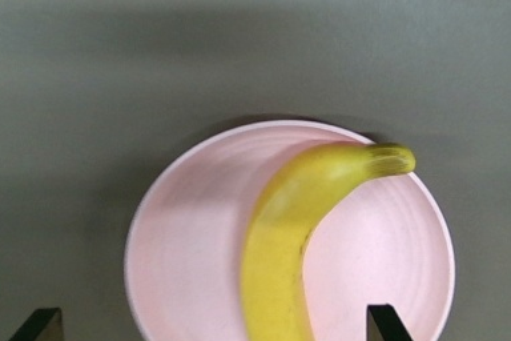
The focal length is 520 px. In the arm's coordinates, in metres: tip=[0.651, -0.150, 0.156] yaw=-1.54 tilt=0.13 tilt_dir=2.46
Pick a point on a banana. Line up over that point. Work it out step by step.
Banana: at (324, 172)
Where the gripper would land: (250, 172)
Gap right in the image ≈ 0.042 m
Gap up in the image ≈ 0.010 m
Image right, in the arm's axes = (cos(yaw), sin(yaw)) = (cos(-1.54), sin(-1.54)) = (0.031, -1.000)
Image up, in the arm's axes = (-sin(yaw), cos(yaw)) = (1.000, 0.031)
Move = gap right · image right + gap up · image up = 0.042 · (0.031, -1.000) + 0.010 · (1.000, 0.031) = (0.011, -0.042) m
New position = tip + move = (0.651, -0.150) + (0.011, -0.042) = (0.662, -0.192) m
Length of the move = √(0.011² + (-0.042)²) = 0.043 m
Lined up to begin with (within 0.02 m)? 0.043 ≥ 0.02, so no
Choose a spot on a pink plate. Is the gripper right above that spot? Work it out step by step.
Pink plate: at (381, 248)
Where the gripper would land: (250, 172)
Gap right in the image ≈ 0.080 m
Gap up in the image ≈ -0.047 m
Image right, in the arm's axes = (cos(yaw), sin(yaw)) = (cos(-1.54), sin(-1.54)) = (0.031, -1.000)
Image up, in the arm's axes = (-sin(yaw), cos(yaw)) = (1.000, 0.031)
Move = gap right · image right + gap up · image up = 0.080 · (0.031, -1.000) + (-0.047) · (1.000, 0.031) = (-0.045, -0.081) m
New position = tip + move = (0.651, -0.150) + (-0.045, -0.081) = (0.606, -0.231) m
Length of the move = √((-0.045)² + (-0.081)²) = 0.093 m
Lined up (within 0.02 m)? 0.093 ≥ 0.02, so no
